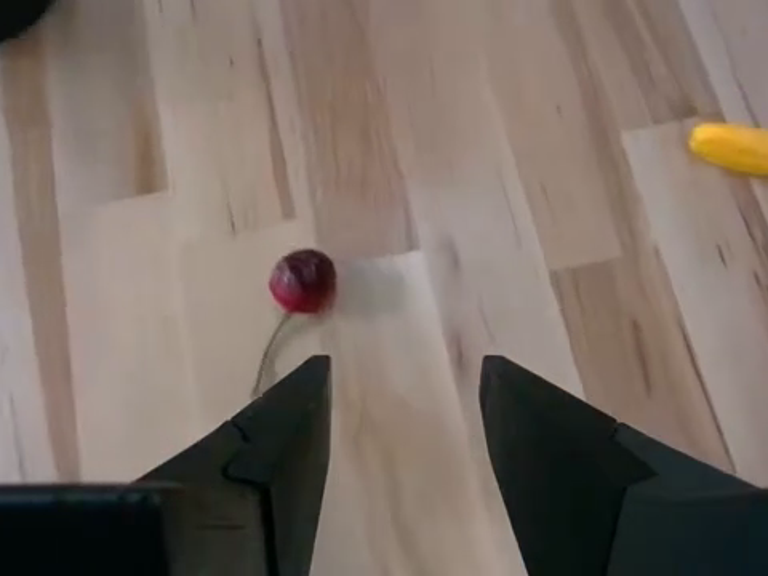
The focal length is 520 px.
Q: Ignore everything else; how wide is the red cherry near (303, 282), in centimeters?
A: 2.2 centimeters
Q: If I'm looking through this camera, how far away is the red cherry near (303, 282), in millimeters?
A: 174 millimeters
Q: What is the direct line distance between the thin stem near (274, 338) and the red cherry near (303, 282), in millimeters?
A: 28 millimeters
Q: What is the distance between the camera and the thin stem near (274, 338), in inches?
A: 7.4 inches
